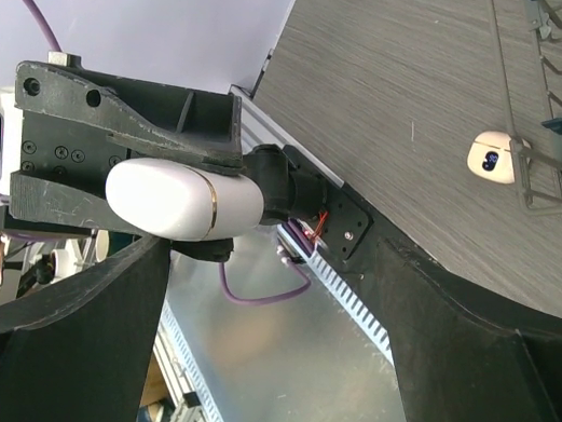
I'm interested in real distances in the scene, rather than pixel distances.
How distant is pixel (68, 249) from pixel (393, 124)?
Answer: 121.5 cm
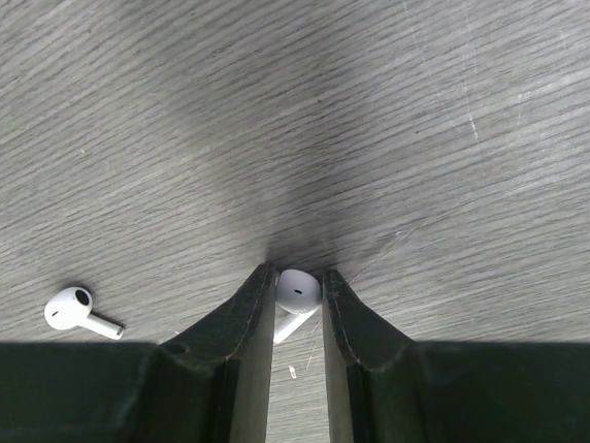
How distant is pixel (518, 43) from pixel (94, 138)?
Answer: 12.8 cm
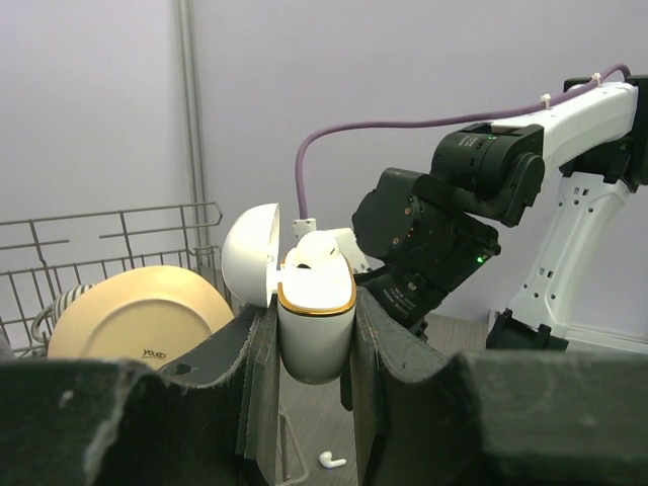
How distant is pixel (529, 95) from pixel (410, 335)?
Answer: 71.7 cm
